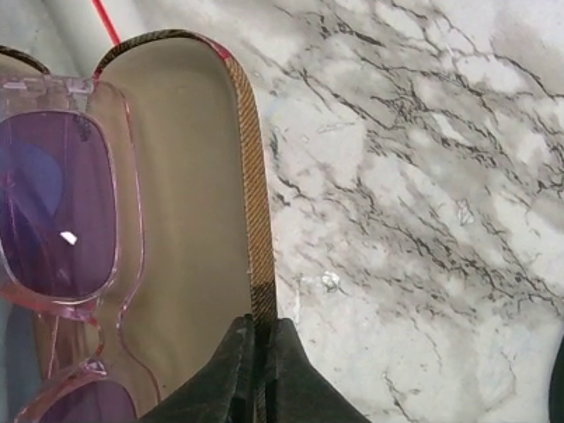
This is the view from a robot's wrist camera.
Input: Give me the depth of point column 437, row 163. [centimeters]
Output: Roughly 23.7 centimeters.
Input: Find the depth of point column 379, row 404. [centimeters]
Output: It's about 23.1 centimeters away.
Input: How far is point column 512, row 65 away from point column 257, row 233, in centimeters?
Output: 16.8 centimeters or so.
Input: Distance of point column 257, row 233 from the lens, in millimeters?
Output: Point column 257, row 233 sits about 141 millimeters away.
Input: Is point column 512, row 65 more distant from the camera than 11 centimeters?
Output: yep
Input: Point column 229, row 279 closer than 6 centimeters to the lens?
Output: nope
